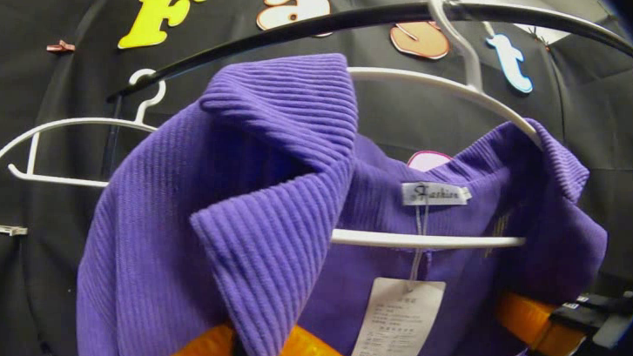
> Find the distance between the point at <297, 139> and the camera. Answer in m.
0.094 meters.
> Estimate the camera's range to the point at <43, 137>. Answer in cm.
56.5 centimeters.
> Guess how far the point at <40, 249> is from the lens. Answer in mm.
501 millimeters.
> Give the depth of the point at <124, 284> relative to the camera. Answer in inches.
3.7 inches.
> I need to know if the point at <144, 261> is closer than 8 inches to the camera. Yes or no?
Yes.
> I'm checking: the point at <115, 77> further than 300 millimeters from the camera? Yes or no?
Yes.
